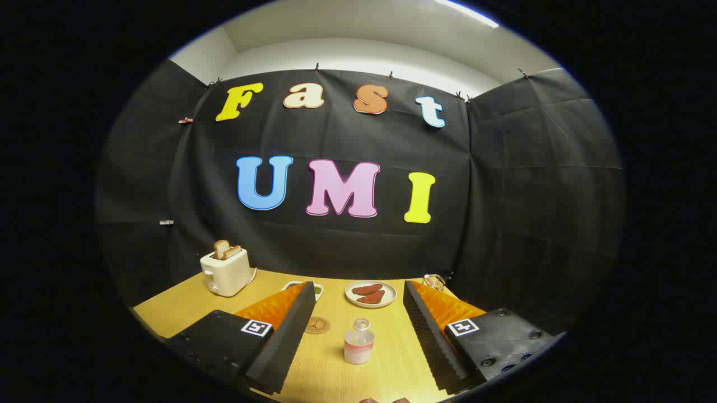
**is there a bottle here
Write 1 for yes and 0 for no.**
1

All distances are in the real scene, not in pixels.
**Determine the distance from the spot at pixel (x=269, y=192) to the spot at pixel (x=306, y=83).**
793 mm.

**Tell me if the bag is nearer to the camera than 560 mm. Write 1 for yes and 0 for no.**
Not in the image.

**Please estimate how far the spot at pixel (x=314, y=331) lies from the spot at pixel (x=439, y=86).**
1725 mm.

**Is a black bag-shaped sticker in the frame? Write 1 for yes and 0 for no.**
0

